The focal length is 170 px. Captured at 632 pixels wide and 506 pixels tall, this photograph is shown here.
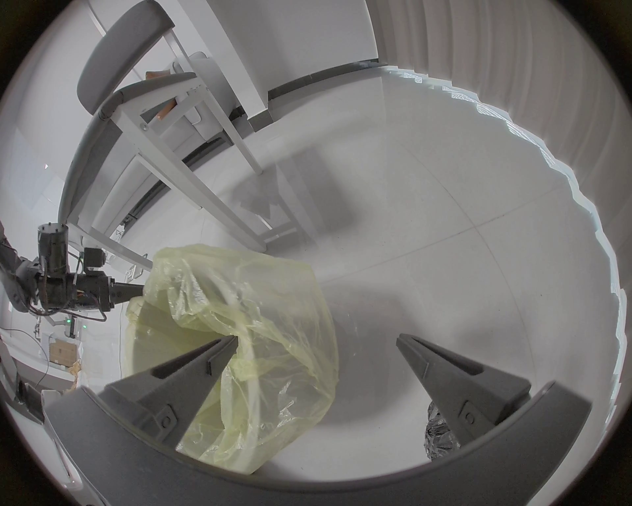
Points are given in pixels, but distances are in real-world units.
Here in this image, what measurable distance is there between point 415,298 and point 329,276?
0.586 feet

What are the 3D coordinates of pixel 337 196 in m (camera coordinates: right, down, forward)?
(0.060, -0.157, 0.453)

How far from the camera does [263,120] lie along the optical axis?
33.26 inches

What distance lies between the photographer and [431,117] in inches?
19.99

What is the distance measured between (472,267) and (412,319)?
0.168 m

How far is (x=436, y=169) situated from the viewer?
0.393 meters

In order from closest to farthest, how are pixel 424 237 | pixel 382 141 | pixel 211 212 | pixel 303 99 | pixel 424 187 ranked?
pixel 211 212 → pixel 424 237 → pixel 424 187 → pixel 382 141 → pixel 303 99

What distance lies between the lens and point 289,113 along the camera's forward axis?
0.889 meters

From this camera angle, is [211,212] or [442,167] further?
[442,167]

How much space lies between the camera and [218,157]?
0.907m

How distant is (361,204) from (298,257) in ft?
0.678

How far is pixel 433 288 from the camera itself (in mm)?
285

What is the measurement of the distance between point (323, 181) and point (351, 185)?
0.091 metres

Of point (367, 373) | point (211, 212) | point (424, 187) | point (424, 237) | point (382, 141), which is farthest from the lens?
point (382, 141)

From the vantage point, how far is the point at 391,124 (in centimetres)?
54.5

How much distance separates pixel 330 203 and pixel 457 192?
34.1 centimetres

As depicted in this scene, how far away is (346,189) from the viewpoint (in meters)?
0.454

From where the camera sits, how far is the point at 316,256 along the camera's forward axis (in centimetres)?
39.2

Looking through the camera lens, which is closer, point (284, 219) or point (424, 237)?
point (424, 237)

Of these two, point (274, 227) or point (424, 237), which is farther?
point (274, 227)

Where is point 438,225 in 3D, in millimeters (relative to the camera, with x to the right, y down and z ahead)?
(276, -64, 331)

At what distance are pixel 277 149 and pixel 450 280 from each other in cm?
78.6

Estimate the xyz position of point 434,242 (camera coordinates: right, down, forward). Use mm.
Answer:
(252, -23, 319)
